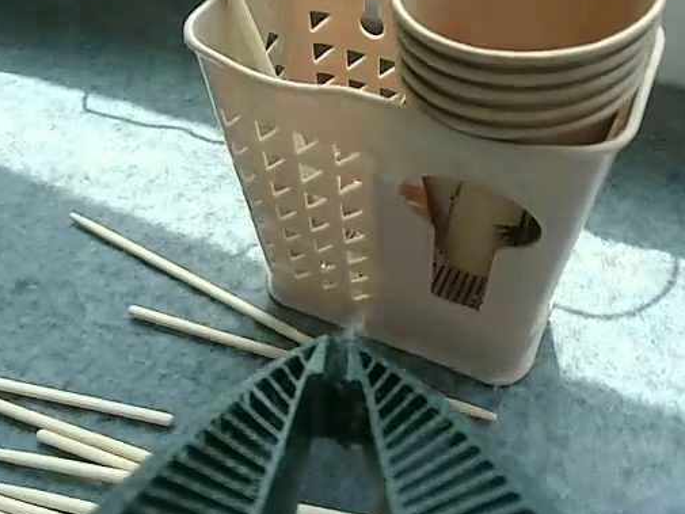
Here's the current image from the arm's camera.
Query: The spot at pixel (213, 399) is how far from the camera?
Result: 29.5 cm
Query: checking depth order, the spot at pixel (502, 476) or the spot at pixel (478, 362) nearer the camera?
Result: the spot at pixel (502, 476)
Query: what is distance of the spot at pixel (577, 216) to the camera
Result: 18.9 cm
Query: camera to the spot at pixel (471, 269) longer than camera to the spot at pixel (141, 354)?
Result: nope
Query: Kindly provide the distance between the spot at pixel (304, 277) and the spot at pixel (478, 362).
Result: 9.1 cm
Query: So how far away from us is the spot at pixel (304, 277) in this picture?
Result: 29.5 cm
